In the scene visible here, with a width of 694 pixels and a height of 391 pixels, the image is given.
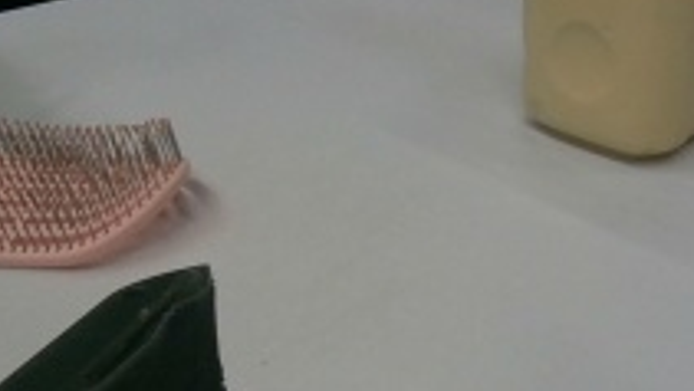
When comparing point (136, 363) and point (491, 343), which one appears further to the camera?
point (491, 343)

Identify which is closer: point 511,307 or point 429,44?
point 511,307

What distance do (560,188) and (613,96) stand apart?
0.144ft

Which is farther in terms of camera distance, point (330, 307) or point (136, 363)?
point (330, 307)

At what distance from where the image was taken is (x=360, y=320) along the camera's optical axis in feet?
0.778

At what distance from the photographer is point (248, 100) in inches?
15.84

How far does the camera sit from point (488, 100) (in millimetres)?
372

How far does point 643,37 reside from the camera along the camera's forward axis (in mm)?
271

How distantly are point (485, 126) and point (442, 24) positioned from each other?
0.152 m

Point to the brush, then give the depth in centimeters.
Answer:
(27, 195), 30.7 centimeters

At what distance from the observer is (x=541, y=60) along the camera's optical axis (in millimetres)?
314

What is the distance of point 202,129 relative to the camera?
1.233 feet

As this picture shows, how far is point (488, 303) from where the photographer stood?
237 millimetres

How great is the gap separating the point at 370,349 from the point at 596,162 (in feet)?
0.481

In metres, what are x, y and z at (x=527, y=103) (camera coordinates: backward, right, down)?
(-0.333, 0.085, -0.043)

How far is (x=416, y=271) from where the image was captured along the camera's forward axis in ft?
0.842

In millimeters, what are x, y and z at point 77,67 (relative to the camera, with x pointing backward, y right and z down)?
(-467, -160, -76)

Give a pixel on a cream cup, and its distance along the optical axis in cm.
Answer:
[643, 4], 26.5 cm

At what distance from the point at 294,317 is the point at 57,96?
0.252 metres
